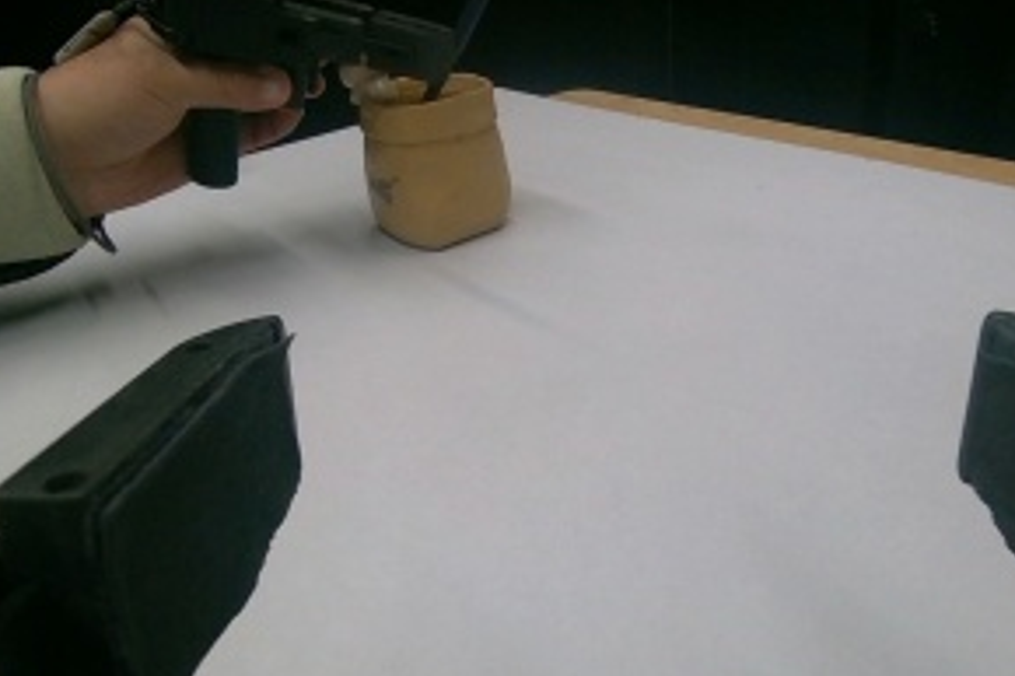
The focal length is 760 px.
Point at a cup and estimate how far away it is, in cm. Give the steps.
Pixel: (432, 141)
Edges: (431, 100), (443, 247)
Size in pixels = √((443 − 431)² + (247 − 100)²) = 147 px
Real size ≈ 7.5 cm
Distance from the camera = focal length × real size / size in pixels = 760 × 7.5 / 147 = 38.8 cm
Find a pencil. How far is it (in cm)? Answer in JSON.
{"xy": [467, 22], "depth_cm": 36.8}
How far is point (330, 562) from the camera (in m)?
0.213
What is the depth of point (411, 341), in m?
0.319
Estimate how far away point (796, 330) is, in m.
0.300
